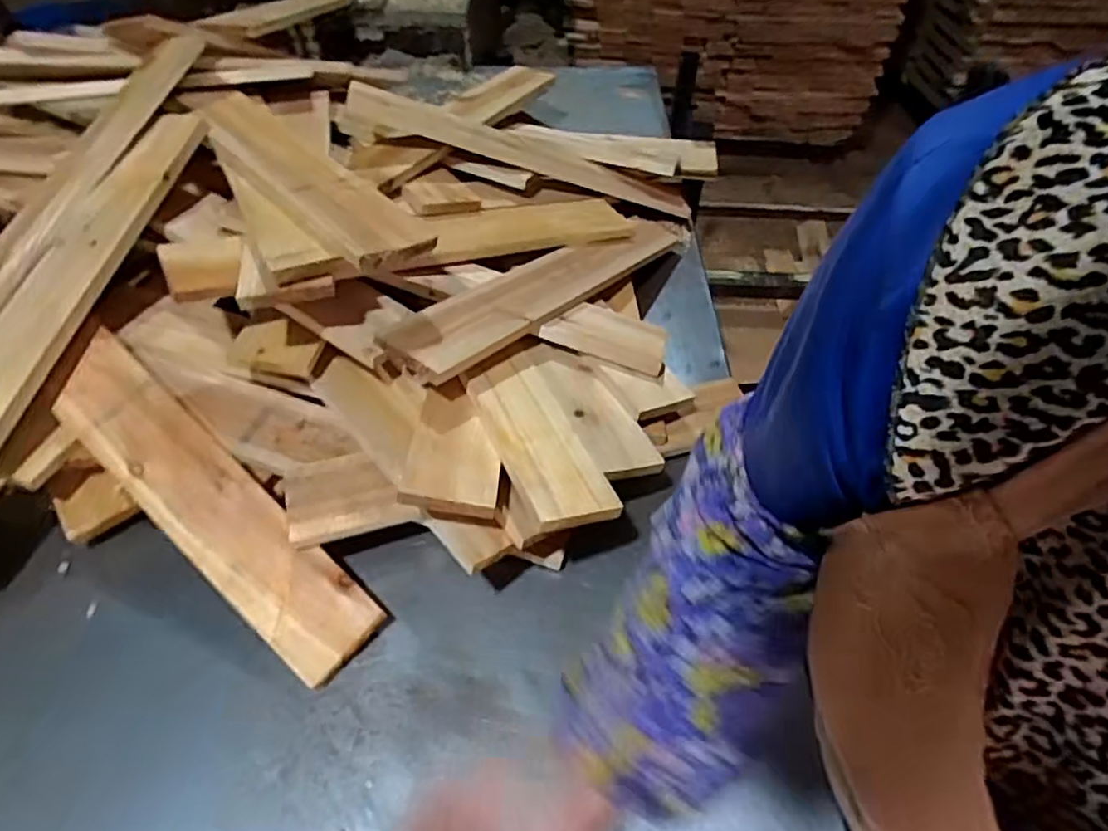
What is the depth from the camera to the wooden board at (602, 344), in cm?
73.2
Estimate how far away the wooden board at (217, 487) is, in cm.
58.5
